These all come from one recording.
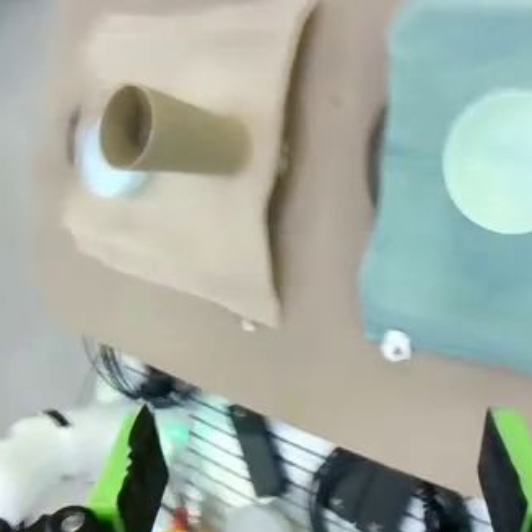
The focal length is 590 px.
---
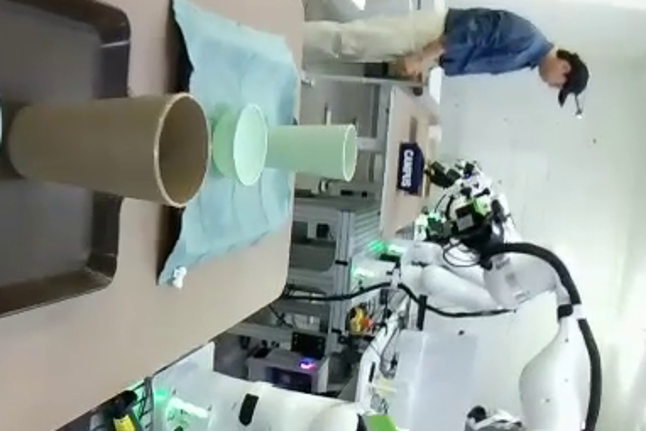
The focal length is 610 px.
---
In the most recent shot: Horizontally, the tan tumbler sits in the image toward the left.
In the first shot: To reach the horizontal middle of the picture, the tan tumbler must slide right.
